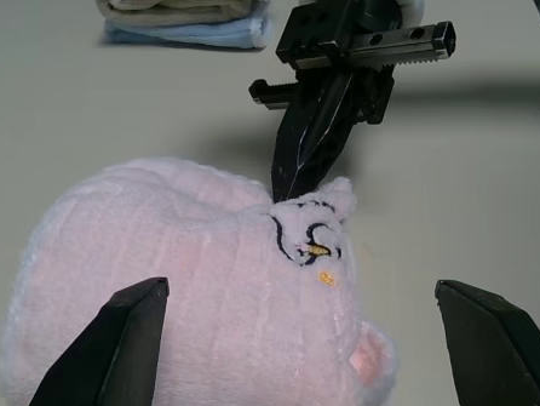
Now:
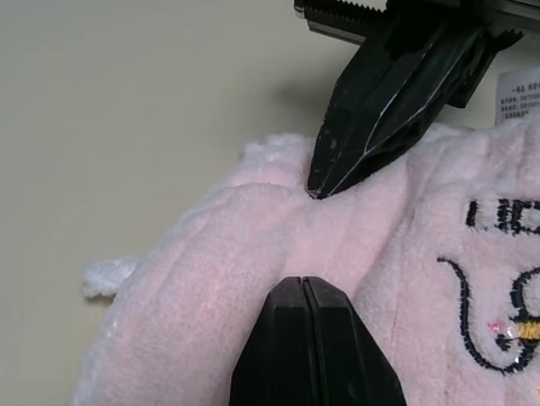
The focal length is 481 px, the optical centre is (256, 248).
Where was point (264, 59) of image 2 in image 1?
[151, 139]
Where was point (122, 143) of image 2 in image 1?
[41, 207]
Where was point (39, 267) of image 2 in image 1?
out of view
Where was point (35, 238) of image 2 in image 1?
out of view
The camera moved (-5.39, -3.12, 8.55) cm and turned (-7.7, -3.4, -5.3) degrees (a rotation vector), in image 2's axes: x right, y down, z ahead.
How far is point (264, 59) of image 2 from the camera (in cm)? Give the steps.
Same point in image 1: (151, 139)
Lens distortion: small
Without the rotation = (151, 139) rotated by (7.7, 3.4, 5.3) degrees = (191, 62)
Disparity in x = 191 - 264 = -73 px
Pixels from centre = 191 - 256 = -65 px
Depth = (focal length * move right - pixels from centre * move ahead) / disparity = (481 * (-5.39) - (-65) * 8.55) / (-73) = (-2592.59 - (-555.75)) / (-73) = -2036.84 / (-73) = 27.9 cm
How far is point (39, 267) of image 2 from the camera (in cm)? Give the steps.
Same point in image 1: out of view, so can't triangulate
Depth ~ 18.5 cm
